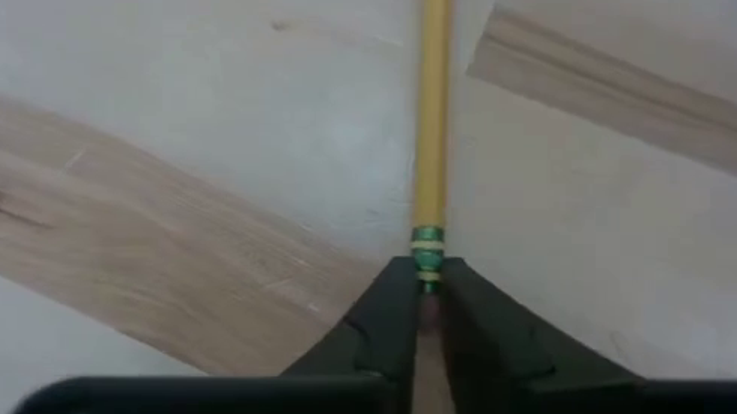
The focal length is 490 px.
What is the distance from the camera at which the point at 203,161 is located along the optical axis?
4.14 inches

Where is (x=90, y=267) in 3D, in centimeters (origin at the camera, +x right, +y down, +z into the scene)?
(-5.6, 1.2, 10.0)

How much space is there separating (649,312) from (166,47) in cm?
12.0

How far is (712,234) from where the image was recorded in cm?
10.3

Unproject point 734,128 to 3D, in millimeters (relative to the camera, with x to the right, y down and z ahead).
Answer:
(85, -18, 109)

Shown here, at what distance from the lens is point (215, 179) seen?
0.10m

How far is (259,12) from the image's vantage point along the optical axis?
113 mm

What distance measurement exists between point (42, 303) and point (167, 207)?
30 mm

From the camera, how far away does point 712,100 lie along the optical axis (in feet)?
0.36

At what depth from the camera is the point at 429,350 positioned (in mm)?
98

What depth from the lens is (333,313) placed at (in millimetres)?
99

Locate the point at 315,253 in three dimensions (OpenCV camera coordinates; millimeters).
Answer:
(-11, 10, 101)

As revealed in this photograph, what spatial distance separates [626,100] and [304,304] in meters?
0.09

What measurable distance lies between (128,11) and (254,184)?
52mm

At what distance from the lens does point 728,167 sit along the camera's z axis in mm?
107

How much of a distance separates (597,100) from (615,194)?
0.02 m

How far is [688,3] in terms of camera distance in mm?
116

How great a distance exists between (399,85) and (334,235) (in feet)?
0.12
